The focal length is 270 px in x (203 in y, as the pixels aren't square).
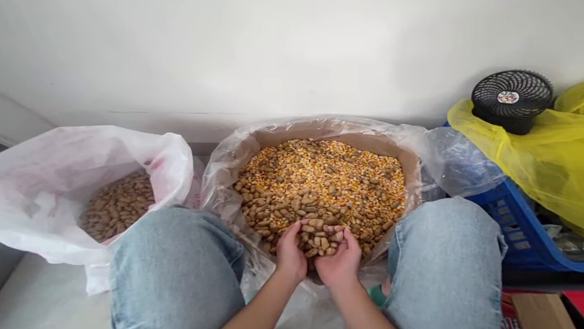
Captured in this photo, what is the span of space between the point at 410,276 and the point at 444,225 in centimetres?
10.3

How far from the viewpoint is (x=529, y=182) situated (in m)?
0.434

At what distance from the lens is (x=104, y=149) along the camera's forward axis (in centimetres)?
70.2

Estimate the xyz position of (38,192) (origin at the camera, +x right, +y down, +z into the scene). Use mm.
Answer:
(-567, 76, 706)

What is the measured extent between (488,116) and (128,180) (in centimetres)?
101.5

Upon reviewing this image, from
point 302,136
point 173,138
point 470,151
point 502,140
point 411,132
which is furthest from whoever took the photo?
point 302,136

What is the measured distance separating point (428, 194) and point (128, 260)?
0.528 metres

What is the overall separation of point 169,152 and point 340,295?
1.787ft

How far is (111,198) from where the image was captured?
33.86 inches

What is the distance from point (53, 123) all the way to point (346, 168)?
79.3 centimetres

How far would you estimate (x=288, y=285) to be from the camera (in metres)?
0.432

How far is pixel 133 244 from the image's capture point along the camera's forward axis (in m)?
0.370

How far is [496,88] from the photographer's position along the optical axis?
1.645 feet

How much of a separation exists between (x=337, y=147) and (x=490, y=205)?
0.410 m

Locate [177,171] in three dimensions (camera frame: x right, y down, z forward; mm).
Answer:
(-246, 14, 634)

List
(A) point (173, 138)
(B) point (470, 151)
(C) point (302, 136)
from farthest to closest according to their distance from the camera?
(C) point (302, 136), (A) point (173, 138), (B) point (470, 151)

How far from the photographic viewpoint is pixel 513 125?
0.511 m

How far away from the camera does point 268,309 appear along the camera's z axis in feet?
1.273

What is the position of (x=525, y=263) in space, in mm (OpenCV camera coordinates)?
(416, 233, 464)

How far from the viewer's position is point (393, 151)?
71.6 cm

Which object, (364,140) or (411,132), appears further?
(364,140)

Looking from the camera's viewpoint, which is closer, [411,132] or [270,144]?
[411,132]

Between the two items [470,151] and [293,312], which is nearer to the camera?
[470,151]
